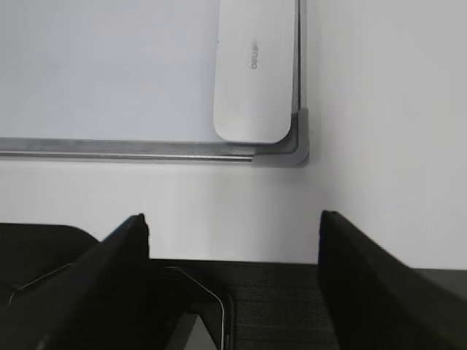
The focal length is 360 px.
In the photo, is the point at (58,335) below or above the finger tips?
below
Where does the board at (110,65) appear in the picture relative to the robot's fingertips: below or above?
above
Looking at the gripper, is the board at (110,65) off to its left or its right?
left
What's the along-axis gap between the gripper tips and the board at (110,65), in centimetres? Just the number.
23.3
